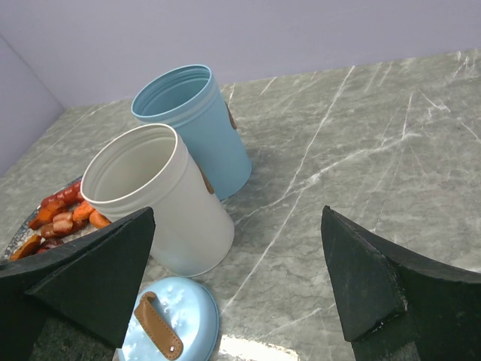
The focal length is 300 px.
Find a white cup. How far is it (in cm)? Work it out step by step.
Location: (146, 168)
Edge pixels: (106, 145), (229, 248)
Apparent span = √((229 − 106)² + (248 − 145)²) = 160 px
Physical span ≈ 18.1 cm
Distance from the camera = focal length × physical span / apparent span = 300 × 18.1 / 160 = 33.9 cm
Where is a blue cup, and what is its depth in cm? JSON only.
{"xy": [196, 116], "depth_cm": 33.3}
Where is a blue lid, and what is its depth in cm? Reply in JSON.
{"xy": [184, 302], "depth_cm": 30.6}
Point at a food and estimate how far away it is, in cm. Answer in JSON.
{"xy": [31, 246], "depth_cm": 43.4}
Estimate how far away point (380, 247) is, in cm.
9.2
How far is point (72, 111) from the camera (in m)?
0.820
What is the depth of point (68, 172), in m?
0.609
